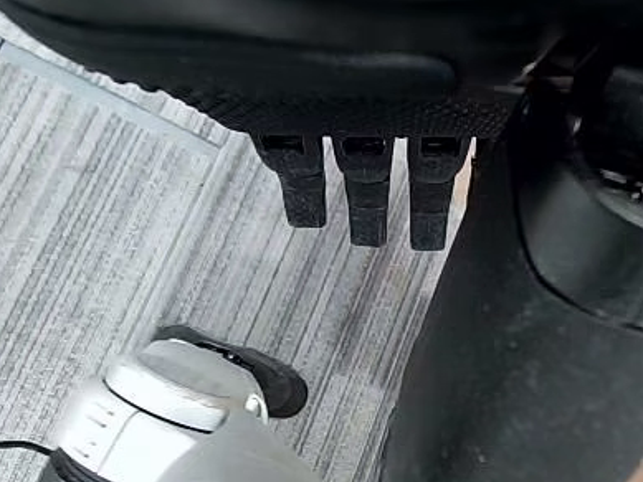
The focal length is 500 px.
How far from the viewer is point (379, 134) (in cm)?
9.8

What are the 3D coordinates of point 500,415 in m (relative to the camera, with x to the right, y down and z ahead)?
(0.023, 0.022, 0.062)

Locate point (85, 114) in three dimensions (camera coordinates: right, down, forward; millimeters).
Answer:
(-251, -138, 601)

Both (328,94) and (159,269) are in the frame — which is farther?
(159,269)

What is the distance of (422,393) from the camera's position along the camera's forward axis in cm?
7.3

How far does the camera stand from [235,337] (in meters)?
0.63

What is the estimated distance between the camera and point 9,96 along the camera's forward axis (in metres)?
0.59

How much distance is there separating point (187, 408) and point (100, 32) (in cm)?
30.1

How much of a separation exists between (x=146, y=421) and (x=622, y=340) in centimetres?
31.3

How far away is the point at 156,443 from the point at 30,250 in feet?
1.17

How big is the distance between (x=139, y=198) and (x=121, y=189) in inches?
0.82

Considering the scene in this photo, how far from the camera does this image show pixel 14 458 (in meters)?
0.58

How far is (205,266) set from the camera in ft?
2.04

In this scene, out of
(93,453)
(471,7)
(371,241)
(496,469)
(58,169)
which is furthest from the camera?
(58,169)

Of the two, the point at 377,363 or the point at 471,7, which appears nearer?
the point at 471,7

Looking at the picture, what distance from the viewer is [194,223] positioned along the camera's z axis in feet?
2.03

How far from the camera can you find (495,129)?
0.08 m

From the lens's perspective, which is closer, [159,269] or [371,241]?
[371,241]

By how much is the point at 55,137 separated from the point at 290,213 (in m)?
0.49

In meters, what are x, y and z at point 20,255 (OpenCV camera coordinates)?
(-0.304, 0.014, 0.586)

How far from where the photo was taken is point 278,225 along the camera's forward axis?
63.8 centimetres

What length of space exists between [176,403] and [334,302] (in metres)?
0.34

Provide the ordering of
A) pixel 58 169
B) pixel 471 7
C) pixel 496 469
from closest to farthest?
pixel 471 7, pixel 496 469, pixel 58 169
